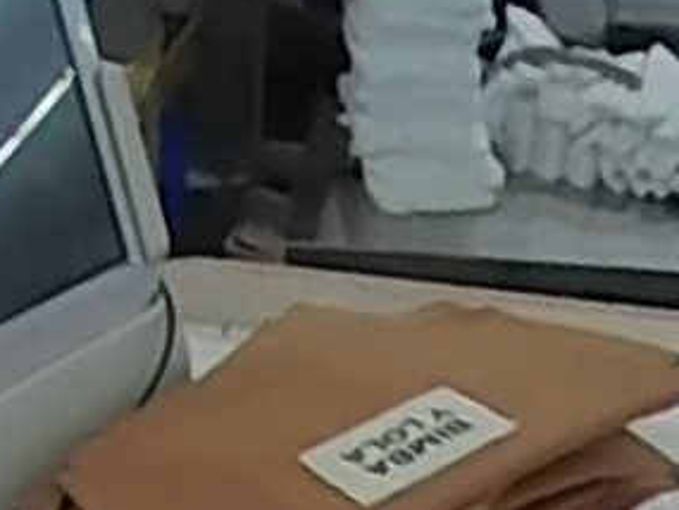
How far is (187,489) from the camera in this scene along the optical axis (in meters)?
0.489

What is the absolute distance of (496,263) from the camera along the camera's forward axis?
5.497ft

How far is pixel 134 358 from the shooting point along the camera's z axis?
620 millimetres

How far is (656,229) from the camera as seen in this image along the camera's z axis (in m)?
1.707

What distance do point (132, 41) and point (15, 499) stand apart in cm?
161.2

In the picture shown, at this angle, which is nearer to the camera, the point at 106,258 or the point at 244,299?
the point at 106,258

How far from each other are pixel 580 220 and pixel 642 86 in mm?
185

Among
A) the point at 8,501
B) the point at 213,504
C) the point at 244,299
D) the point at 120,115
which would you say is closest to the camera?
the point at 213,504

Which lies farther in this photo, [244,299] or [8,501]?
[244,299]

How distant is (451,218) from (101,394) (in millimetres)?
1133

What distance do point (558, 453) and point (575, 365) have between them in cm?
5.6

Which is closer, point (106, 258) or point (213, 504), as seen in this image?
point (213, 504)

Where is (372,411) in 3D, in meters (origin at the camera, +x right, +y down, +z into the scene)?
(0.011, 0.051, 0.535)

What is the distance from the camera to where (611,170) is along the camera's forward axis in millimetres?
1826

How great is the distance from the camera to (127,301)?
0.627 metres

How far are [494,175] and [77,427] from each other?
3.852ft

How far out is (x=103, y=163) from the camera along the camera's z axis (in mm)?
628

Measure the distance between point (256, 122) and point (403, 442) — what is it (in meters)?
2.337

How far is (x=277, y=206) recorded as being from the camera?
103.19 inches

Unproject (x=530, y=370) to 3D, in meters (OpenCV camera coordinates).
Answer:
(0.064, 0.039, 0.553)

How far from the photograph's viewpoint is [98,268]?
621mm

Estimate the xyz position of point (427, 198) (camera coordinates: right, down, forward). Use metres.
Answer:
(0.093, -0.059, 1.727)

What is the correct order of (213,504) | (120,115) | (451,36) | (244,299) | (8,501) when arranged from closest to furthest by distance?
(213,504)
(8,501)
(120,115)
(244,299)
(451,36)
